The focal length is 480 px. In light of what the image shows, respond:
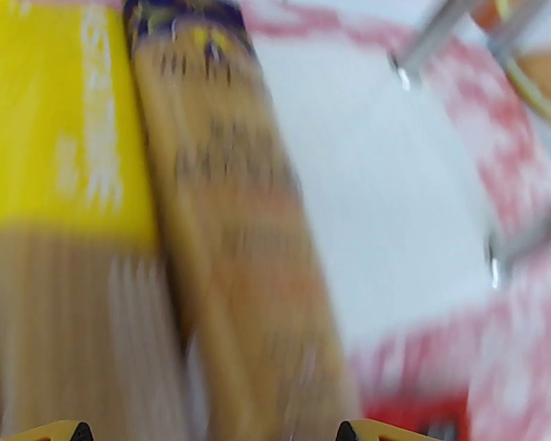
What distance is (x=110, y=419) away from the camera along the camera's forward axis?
0.441 ft

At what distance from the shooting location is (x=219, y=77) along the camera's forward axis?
21.7cm

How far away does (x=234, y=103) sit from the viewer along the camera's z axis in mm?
212

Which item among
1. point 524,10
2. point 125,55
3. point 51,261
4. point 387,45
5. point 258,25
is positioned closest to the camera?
point 51,261

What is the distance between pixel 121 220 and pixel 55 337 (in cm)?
5.3

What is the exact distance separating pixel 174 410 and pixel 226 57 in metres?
0.165

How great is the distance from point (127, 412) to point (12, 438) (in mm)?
70

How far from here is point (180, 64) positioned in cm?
21.0

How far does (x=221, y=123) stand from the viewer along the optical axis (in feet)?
0.661

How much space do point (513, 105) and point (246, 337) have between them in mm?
535

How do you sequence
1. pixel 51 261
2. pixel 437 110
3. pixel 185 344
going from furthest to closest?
pixel 437 110
pixel 185 344
pixel 51 261

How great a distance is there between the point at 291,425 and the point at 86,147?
0.128m

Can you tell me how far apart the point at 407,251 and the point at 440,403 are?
0.337 feet

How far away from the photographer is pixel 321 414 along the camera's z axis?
156 mm

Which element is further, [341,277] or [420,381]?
[420,381]

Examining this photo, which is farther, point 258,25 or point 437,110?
point 258,25

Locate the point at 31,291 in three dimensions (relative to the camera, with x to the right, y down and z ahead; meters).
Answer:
(-0.077, 0.023, 0.137)

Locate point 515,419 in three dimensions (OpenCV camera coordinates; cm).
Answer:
(20.2, 16.0, 32.5)

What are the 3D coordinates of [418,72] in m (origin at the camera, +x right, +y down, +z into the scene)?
(0.111, -0.110, 0.339)

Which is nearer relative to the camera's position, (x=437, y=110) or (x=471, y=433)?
(x=471, y=433)

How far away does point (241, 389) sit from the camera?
0.155 meters

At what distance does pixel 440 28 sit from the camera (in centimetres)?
30.3

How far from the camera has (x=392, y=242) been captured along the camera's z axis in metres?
0.260
